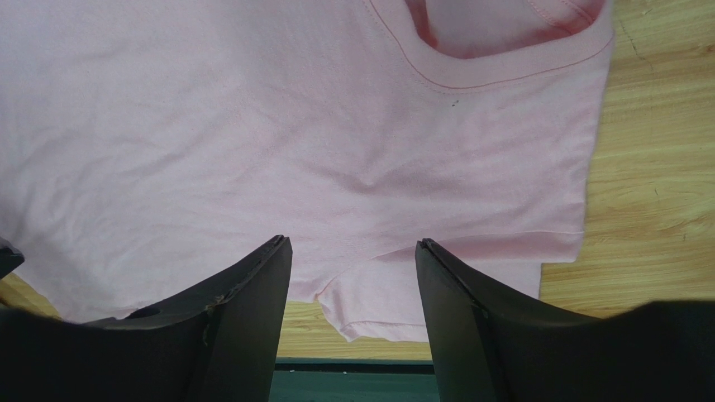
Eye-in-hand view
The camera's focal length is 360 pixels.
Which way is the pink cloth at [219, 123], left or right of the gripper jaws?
left
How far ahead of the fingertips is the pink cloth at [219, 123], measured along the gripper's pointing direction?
11.0 cm
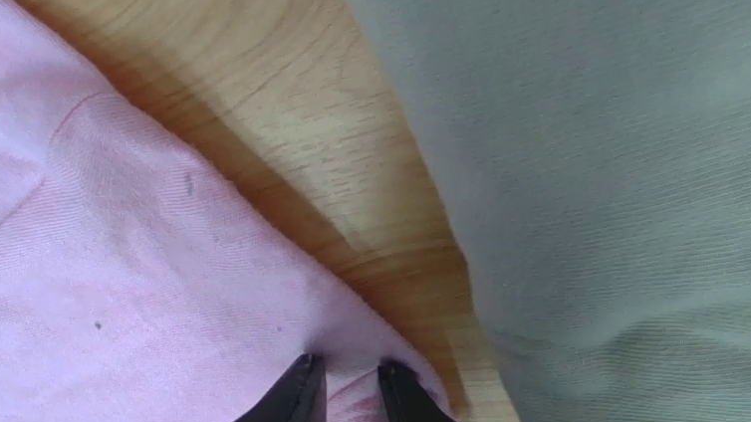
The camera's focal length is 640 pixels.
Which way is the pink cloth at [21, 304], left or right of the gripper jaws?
left
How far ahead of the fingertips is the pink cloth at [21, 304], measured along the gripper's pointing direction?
1.9 cm
